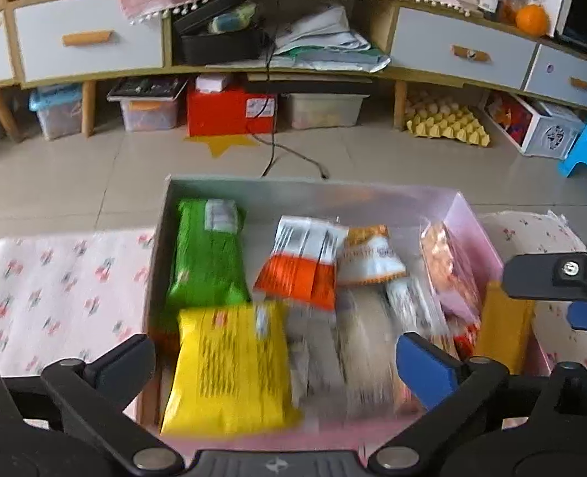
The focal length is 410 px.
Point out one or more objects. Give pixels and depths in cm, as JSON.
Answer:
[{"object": "yellow packet", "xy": [230, 367], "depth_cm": 18.0}, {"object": "cherry-print cloth", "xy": [31, 291], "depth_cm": 26.0}, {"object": "box", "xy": [472, 225], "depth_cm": 32.1}, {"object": "orange-and-white packet", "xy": [304, 262], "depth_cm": 25.9}, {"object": "green packet", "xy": [206, 259], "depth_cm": 24.3}]

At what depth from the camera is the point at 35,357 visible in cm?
22.4

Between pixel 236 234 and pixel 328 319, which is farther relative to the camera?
pixel 236 234

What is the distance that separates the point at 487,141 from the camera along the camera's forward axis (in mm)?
1156

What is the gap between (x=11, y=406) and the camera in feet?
0.210

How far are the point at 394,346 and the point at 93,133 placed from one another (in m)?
1.030

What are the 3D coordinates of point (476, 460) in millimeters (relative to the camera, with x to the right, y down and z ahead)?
(31, 36, 56)

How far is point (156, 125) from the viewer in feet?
3.305

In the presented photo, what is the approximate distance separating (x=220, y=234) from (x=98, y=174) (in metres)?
0.755

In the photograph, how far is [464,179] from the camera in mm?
1028

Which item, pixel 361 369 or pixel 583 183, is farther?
pixel 583 183

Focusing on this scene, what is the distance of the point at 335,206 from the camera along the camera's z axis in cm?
33.7

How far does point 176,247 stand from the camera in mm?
272

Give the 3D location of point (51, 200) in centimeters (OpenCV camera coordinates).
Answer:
(-54.1, -8.8, 80.9)

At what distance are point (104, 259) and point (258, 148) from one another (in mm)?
755

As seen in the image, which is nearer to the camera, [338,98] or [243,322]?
[243,322]

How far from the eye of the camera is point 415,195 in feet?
1.123

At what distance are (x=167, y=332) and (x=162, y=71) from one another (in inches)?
32.49
